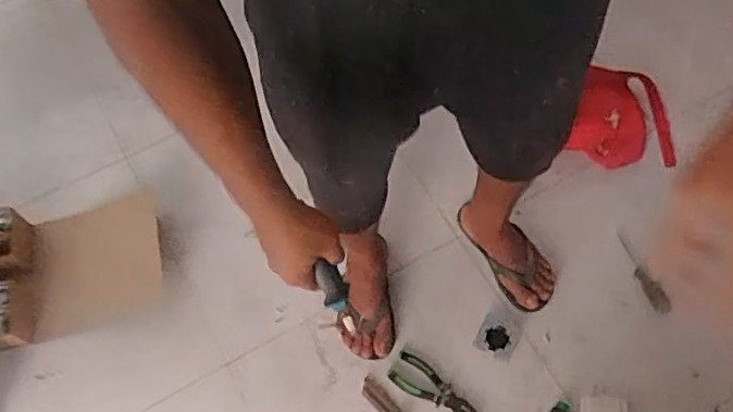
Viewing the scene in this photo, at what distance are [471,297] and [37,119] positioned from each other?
1.206 m

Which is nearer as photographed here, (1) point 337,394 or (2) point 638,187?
(1) point 337,394

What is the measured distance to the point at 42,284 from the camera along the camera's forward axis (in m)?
1.306

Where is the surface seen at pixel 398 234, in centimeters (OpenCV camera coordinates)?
(6.4, 5.7, 131.2)

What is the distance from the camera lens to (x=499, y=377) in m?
1.227

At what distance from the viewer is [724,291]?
1308 mm

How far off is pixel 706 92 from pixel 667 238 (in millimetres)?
513

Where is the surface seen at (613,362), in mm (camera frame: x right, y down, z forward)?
(470, 297, 1235)

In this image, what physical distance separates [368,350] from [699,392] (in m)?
0.616

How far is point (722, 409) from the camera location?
1181 mm

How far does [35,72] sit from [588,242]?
4.866 feet

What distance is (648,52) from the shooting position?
1.727 metres

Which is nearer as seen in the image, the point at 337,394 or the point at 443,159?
the point at 337,394

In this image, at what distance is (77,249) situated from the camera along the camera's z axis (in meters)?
1.370

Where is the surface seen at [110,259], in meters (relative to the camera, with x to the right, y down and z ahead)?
(-0.545, 0.114, 1.392)

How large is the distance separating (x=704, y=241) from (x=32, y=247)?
137.3cm

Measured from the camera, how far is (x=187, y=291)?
55.91 inches

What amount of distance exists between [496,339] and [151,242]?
76.4 centimetres

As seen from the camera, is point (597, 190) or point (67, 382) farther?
point (597, 190)

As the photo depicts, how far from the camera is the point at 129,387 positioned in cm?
130.8

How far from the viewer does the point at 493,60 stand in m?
1.040
